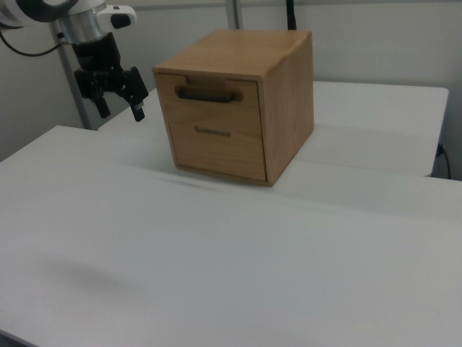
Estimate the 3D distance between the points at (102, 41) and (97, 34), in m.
0.025
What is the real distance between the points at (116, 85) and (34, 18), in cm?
19.6
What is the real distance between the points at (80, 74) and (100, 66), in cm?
8.8
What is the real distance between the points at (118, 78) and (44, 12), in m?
0.181
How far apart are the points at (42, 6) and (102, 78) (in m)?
0.195
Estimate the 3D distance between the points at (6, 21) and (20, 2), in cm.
6.2
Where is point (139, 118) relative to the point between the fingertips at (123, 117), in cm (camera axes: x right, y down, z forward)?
4.0, 0.6, -3.4
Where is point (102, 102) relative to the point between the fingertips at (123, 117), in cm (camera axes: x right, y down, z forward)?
-4.2, -3.1, 0.6
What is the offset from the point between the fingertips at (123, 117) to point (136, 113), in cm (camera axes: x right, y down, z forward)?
3.6, -0.2, -3.9
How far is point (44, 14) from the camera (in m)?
0.645
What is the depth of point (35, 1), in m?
0.626
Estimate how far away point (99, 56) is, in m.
0.766
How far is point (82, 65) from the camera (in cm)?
78.1
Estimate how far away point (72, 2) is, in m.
0.685
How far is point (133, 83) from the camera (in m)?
0.789
